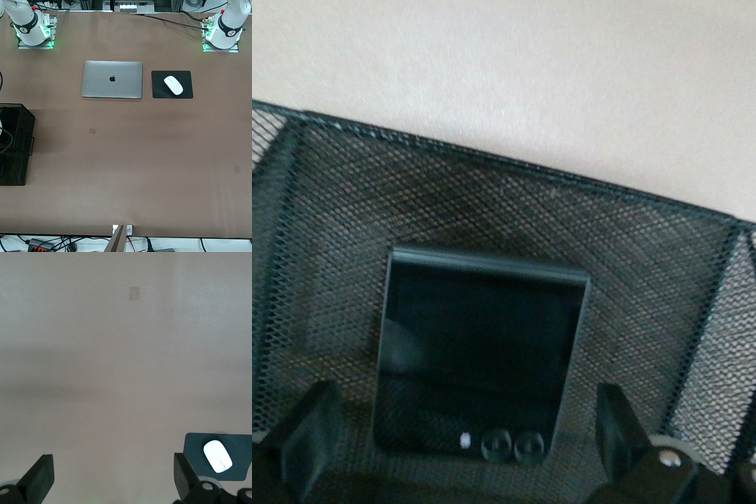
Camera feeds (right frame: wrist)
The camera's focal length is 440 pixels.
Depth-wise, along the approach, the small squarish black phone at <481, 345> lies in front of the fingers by 0.012 m.
